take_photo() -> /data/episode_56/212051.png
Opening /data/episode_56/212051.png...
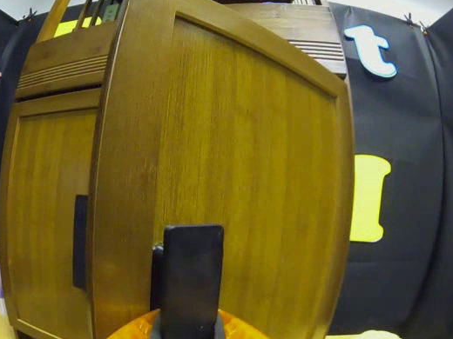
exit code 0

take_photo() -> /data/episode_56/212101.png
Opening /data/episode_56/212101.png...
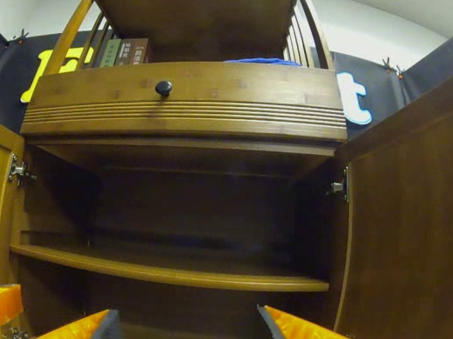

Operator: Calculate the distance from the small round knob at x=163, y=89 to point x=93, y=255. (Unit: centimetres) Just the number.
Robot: 31.1
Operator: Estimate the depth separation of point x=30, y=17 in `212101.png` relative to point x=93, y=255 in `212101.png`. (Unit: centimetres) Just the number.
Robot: 49.4
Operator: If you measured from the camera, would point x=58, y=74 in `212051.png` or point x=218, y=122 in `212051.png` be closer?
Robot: point x=218, y=122 in `212051.png`
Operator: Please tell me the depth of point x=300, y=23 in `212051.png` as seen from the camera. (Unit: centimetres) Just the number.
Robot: 30.3
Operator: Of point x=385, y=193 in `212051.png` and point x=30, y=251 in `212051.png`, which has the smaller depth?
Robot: point x=30, y=251 in `212051.png`
